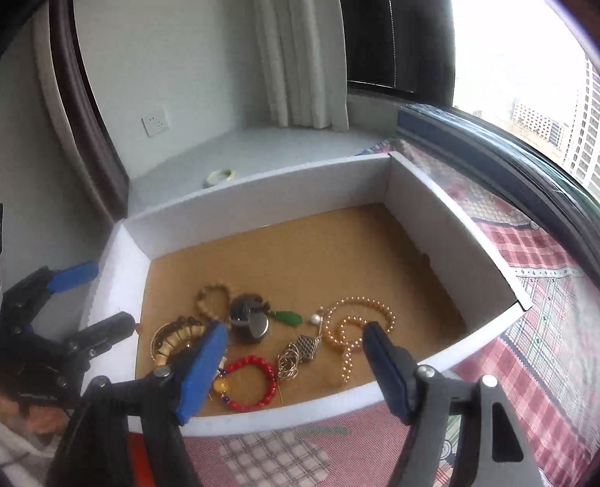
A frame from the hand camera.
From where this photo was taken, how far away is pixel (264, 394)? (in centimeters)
21.5 cm
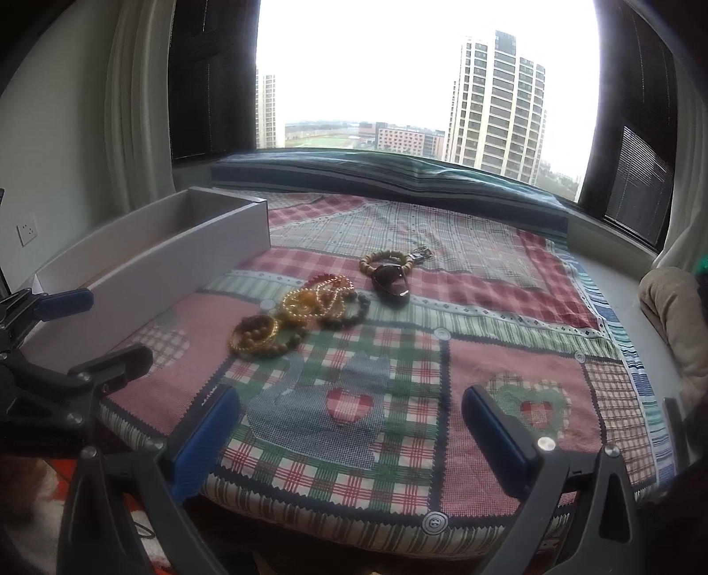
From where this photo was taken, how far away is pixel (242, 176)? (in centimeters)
79.4 cm
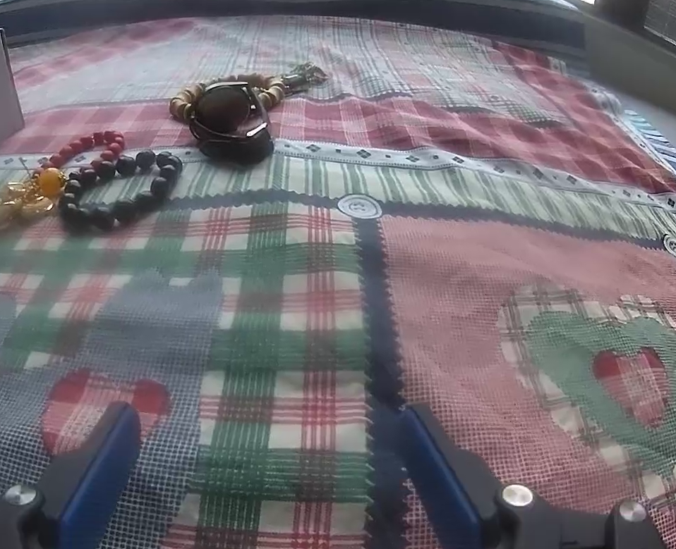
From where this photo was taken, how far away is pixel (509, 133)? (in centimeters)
33.6 cm
